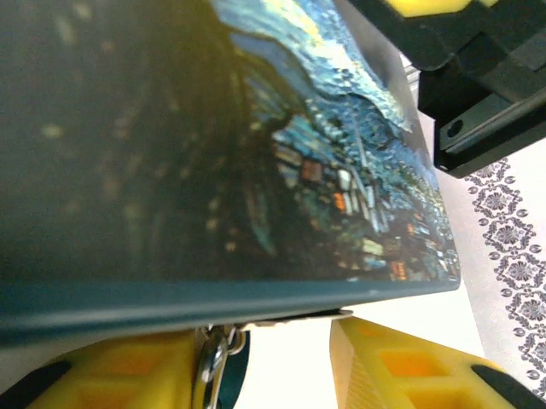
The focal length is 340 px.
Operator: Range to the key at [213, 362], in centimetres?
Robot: The z-distance from the camera to the key at [213, 362] is 8.0 centimetres.
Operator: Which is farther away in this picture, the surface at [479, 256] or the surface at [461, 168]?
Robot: When the surface at [479, 256] and the surface at [461, 168] are compared by camera distance, the farther is the surface at [479, 256].
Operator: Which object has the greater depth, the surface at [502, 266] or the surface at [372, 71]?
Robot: Between the surface at [502, 266] and the surface at [372, 71], the more distant from the lens is the surface at [502, 266].
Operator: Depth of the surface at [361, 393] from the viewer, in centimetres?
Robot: The camera's distance to the surface at [361, 393] comes out to 6.6 centimetres.
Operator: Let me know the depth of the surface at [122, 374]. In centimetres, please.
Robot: Measured from the camera, the surface at [122, 374] is 6.1 centimetres away.
